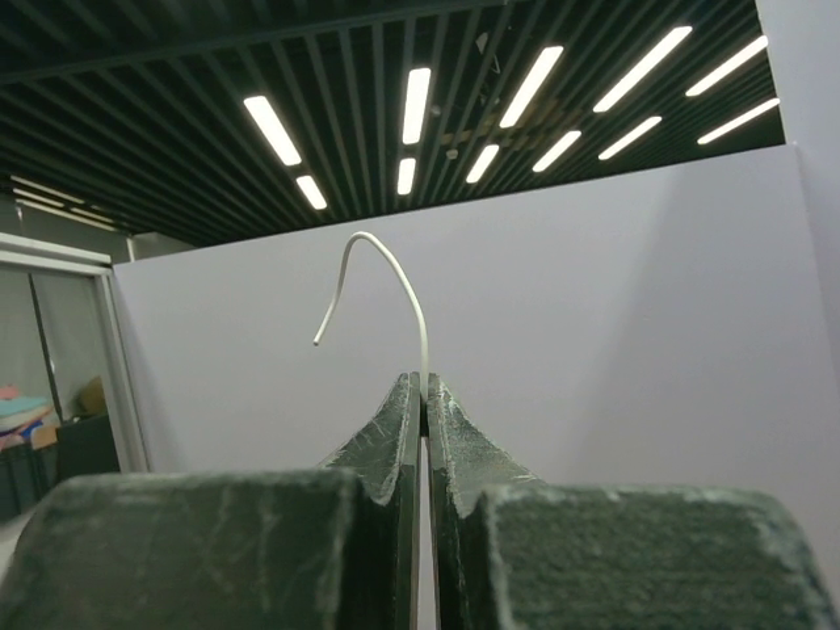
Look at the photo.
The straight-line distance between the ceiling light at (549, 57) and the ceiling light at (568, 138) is 132.0 cm.
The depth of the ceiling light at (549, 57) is 286.9 cm.
